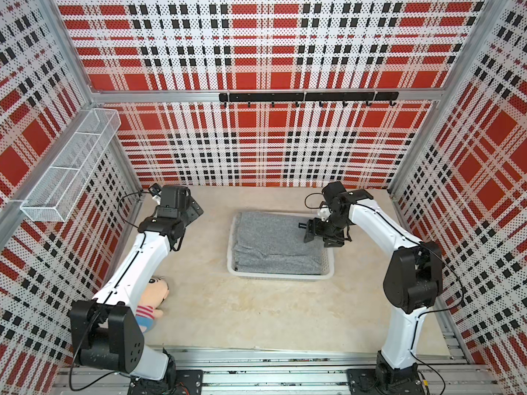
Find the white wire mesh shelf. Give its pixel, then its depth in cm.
(54, 197), 70.1 cm
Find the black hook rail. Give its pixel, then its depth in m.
(248, 98), 0.898 m
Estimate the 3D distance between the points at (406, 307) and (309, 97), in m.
0.710
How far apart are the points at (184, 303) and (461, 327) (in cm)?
91.2
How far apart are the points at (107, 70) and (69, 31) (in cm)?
12.5
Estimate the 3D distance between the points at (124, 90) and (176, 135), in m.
0.225
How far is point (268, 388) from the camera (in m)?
0.751
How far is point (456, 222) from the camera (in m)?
0.898
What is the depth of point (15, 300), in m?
0.636
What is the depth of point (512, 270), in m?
0.703
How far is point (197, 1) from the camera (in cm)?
72.8
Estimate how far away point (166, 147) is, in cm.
111.2
